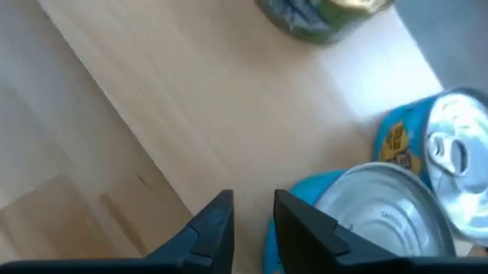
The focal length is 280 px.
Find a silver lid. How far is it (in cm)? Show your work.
Location: (462, 135)
Endpoints: (462, 89), (462, 235)
Size in the image = 235 - 89 = 146 px
True size ~ 7.9 cm
Depth = focal length * true size / size in the image = 280 * 7.9 / 146 = 15.2 cm
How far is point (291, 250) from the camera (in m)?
0.08
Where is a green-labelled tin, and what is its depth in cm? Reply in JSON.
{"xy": [318, 20], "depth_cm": 14.0}
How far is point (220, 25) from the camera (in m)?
0.14
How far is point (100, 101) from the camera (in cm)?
15.7
